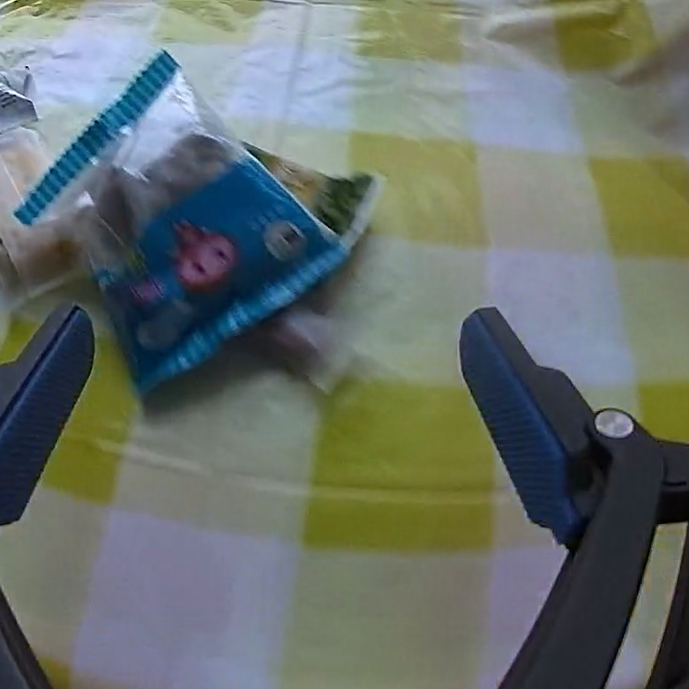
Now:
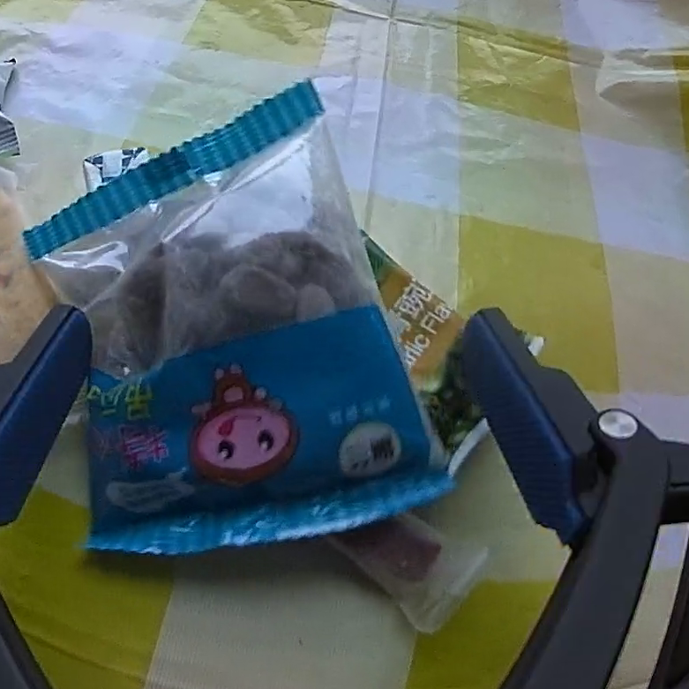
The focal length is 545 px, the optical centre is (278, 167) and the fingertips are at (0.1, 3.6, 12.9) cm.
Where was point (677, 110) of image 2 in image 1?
[554, 39]
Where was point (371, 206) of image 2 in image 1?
[283, 132]
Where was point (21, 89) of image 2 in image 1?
[35, 86]
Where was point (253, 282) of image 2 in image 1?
[177, 169]
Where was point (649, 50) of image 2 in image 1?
out of view
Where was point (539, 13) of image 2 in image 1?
out of view
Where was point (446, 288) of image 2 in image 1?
[336, 171]
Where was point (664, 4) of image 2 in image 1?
out of view
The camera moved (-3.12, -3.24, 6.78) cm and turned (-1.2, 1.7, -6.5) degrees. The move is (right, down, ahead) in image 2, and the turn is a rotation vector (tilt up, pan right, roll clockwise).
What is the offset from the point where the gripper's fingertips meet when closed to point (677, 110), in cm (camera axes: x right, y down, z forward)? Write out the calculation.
Match in image 1: (554, 39)
Lens distortion: too large to triangulate
Depth by eye ≈ 19.7 cm
Right of the camera ≈ 18.0 cm
Down from the camera ≈ -2.6 cm
From the fingertips = (right, down, depth) − fingertips = (18.0, -2.6, 19.7) − (0.1, 3.6, 12.9) = (17.9, -6.2, 6.8) cm
Between the fingers? no
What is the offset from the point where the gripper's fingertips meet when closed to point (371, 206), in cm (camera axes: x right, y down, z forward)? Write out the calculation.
Match in image 1: (283, 132)
Lens distortion: small
With the camera's turn undone = (283, 132) rotated by (1.2, -1.7, 6.5) degrees = (271, 120)
Shift in x = 271 − 371 = -100 px
Pixels from centre = 271 − 278 = -7 px
Depth = (focal length × move right − pixels from centre × move ahead) ÷ shift = (545 × (-3.12) − (-7) × 6.78) ÷ (-100) = (-1700.4 − (-47.46)) ÷ (-100) = -1652.94 ÷ (-100) = 16.5 cm
Right of the camera = (x − centre x) × depth ÷ focal length = (371 − 278) × 16.5 ÷ 545 = 2.8 cm
Down from the camera = (y − centre y) × depth ÷ focal length = (206 − 167) × 16.5 ÷ 545 = 1.2 cm
From the fingertips = (right, down, depth) − fingertips = (2.8, 1.2, 16.5) − (0.1, 3.6, 12.9) = (2.7, -2.4, 3.6) cm
Between the fingers? no
